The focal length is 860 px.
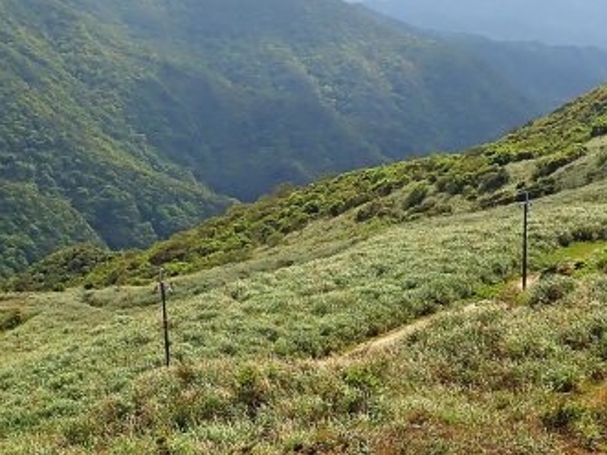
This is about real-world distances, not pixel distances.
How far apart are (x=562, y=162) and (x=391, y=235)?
22875mm

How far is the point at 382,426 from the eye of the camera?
1657cm

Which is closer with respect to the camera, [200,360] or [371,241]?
[200,360]

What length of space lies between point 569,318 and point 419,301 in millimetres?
7387

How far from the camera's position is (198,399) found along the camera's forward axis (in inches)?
789

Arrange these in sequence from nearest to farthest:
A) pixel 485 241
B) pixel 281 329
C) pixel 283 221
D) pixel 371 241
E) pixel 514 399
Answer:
1. pixel 514 399
2. pixel 281 329
3. pixel 485 241
4. pixel 371 241
5. pixel 283 221

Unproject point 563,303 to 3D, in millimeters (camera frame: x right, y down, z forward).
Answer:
(7502, 2276, 24837)

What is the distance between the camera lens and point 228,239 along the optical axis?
259ft

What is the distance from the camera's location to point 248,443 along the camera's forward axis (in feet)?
53.2

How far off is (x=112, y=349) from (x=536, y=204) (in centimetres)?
2846

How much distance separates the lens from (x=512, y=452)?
48.2 ft

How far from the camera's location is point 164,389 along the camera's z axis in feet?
70.3

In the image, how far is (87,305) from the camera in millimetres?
48740

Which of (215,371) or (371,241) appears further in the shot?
(371,241)

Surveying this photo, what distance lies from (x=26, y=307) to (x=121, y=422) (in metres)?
32.5

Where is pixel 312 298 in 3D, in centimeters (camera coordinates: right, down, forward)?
(32, 273, 3201)

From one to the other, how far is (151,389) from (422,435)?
8.65 m

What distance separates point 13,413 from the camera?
2396 cm

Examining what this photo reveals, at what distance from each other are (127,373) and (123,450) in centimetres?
905

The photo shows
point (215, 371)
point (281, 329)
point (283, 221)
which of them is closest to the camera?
point (215, 371)

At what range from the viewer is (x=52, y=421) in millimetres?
21968

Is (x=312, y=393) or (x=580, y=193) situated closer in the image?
(x=312, y=393)

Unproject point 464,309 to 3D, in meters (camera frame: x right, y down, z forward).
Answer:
(5.10, 2.67, 27.17)
